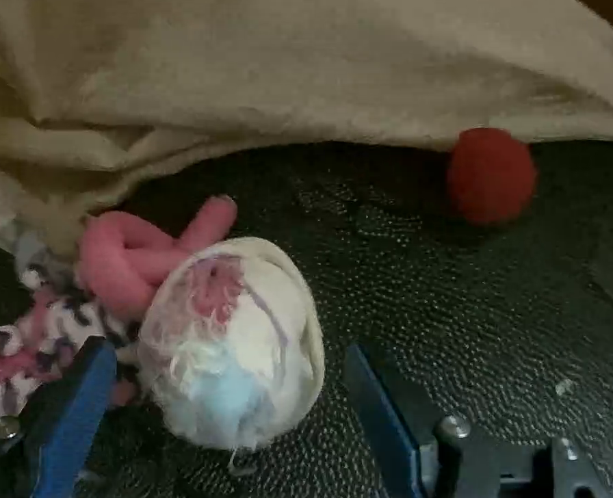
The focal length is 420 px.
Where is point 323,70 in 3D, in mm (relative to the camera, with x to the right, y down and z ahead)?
(9, -73, 163)

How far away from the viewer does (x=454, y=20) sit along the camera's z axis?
0.15 m

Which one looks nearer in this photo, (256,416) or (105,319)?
(256,416)

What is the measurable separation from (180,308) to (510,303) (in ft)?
0.44

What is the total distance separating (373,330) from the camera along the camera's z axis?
0.17 metres

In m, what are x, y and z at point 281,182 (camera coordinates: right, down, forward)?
(-0.011, -0.031, 0.195)

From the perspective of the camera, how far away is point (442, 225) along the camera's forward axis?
0.595 feet

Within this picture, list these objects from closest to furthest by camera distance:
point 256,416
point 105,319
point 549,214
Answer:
point 256,416, point 105,319, point 549,214

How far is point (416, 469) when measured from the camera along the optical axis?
2.83 inches

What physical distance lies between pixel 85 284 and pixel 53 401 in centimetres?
6.5

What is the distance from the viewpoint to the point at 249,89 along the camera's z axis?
0.16 metres

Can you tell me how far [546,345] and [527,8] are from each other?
0.15 metres

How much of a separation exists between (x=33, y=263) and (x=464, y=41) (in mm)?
204

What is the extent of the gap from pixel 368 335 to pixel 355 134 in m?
0.08

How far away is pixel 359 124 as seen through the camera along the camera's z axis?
0.17 meters

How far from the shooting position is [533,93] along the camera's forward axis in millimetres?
171

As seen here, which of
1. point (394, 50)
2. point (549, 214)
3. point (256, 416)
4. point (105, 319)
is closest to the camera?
point (256, 416)

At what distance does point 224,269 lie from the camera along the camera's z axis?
120mm

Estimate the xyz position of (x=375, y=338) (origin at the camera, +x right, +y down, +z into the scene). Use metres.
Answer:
(0.028, 0.036, 0.165)

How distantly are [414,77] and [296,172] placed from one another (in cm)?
7.1

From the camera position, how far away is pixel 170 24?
155 millimetres

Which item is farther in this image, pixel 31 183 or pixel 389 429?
pixel 31 183

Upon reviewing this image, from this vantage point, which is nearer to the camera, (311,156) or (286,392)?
(286,392)
